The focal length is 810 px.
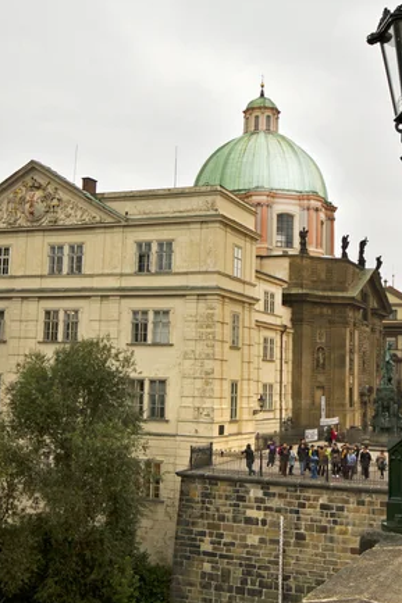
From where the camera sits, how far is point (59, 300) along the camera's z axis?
37.7 metres

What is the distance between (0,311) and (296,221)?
2440 centimetres

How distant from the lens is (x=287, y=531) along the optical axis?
29.7 metres

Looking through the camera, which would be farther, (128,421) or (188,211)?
(188,211)

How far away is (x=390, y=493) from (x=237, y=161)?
52.5 m

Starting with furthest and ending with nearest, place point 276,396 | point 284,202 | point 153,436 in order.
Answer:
point 284,202 → point 276,396 → point 153,436

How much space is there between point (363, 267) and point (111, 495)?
3369 cm

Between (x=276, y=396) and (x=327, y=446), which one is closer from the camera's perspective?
(x=327, y=446)

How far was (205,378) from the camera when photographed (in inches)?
1336

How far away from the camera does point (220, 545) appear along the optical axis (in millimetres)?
30740

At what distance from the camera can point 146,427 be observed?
34.6 meters

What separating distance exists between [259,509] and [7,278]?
16.7 meters

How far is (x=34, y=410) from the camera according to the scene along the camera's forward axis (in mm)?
28086

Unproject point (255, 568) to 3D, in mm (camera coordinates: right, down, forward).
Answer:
(1980, 9750, 29892)

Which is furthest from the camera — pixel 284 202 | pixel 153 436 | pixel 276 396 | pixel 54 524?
pixel 284 202

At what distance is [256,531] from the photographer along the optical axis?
3031cm

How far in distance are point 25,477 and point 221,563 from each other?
8253mm

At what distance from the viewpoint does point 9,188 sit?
39153mm

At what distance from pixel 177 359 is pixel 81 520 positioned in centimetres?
948

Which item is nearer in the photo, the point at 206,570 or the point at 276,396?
the point at 206,570

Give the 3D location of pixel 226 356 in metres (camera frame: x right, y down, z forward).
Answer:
(1.08, 2.37, 35.11)

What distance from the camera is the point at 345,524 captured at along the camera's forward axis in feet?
94.6

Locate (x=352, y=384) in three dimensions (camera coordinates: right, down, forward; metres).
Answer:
(9.95, 5.43, 53.29)
